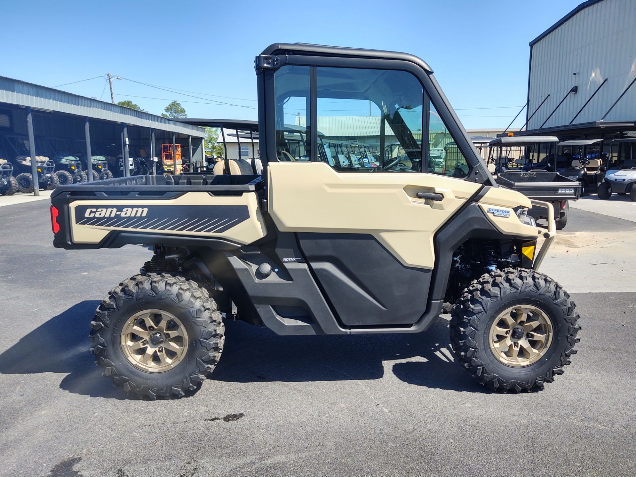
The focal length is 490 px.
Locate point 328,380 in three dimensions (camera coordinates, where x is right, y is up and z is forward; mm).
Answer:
(87, -1153, 3979)

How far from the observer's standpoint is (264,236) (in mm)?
3555

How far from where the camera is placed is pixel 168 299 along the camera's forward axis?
3.53 m

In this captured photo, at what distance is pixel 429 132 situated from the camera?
352cm

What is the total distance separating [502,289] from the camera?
363 cm

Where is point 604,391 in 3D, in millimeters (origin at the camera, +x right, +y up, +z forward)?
(2189, -1170, 3750)

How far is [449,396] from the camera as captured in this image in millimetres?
3697

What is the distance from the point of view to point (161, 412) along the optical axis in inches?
136

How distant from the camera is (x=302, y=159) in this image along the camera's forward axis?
3496 mm

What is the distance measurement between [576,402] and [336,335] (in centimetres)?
220

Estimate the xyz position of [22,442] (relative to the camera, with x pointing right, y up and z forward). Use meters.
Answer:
(-1.85, -1.28, 3.07)

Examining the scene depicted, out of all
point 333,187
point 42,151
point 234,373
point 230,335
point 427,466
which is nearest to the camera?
point 427,466

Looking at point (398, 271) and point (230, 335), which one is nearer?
point (398, 271)

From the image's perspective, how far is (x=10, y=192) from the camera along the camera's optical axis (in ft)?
62.9

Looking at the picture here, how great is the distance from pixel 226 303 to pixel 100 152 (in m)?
34.4

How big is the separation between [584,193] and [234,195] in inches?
816

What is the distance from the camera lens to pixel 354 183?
11.3 feet

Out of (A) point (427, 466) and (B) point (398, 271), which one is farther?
(B) point (398, 271)

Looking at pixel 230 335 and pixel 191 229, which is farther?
pixel 230 335

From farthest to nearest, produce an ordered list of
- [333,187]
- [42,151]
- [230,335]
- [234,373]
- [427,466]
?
[42,151] > [230,335] > [234,373] > [333,187] > [427,466]

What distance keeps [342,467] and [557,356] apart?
193 cm

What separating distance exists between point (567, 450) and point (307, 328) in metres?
1.85

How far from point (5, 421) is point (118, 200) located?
5.47 ft
